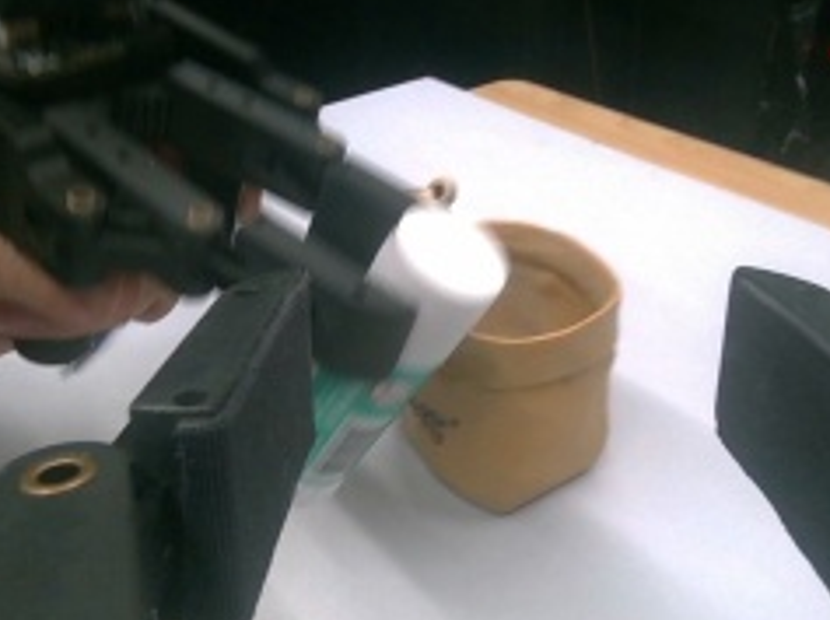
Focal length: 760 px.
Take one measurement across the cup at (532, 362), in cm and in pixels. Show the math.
True size ≈ 9.8 cm
Endpoints: (475, 502), (581, 246)
Size in the image = √((581 - 475)² + (502 - 246)²) = 277 px
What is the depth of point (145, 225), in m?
0.149
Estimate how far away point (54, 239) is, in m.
0.148
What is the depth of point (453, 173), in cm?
51.6
